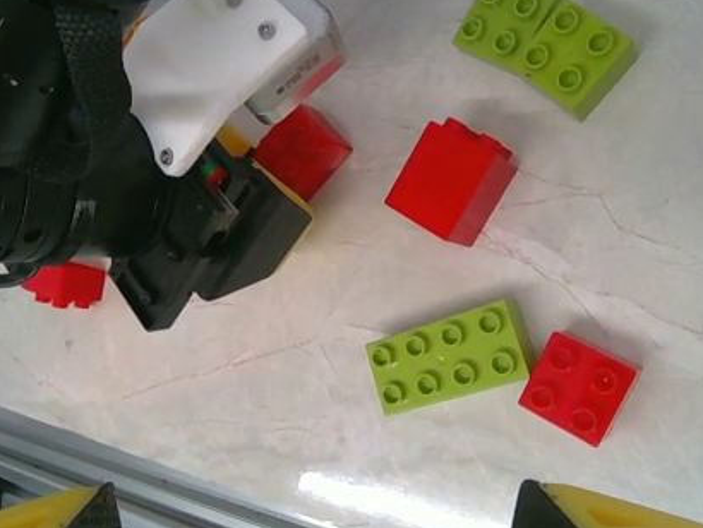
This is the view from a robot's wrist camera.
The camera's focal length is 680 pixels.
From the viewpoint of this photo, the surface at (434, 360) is 27.6 cm away.
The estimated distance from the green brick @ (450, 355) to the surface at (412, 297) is 3.9 cm.
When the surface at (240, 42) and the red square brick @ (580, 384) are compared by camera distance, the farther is the red square brick @ (580, 384).
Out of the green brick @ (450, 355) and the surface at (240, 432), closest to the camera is the green brick @ (450, 355).
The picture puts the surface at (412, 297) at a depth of 30.4 cm.
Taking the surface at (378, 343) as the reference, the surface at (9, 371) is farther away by 14.5 cm.
